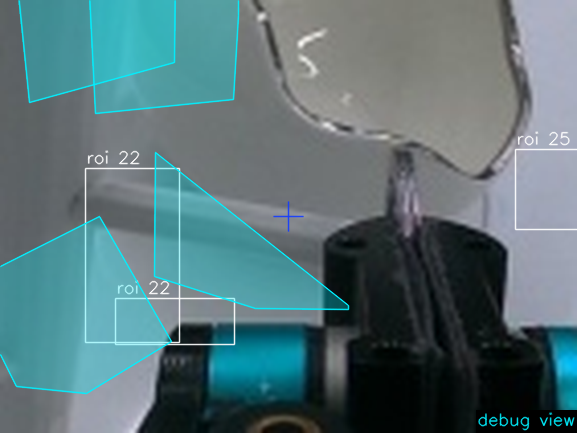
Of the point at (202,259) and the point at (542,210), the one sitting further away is the point at (542,210).
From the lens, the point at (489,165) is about 276 millimeters away.
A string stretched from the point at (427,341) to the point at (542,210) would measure 302 millimeters.
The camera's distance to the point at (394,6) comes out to 323 millimeters.
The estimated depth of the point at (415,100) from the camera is 323 millimeters.
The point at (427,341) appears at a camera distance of 82 millimeters.
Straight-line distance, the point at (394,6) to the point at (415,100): 35 millimeters.
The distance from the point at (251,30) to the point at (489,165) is 91 millimeters.
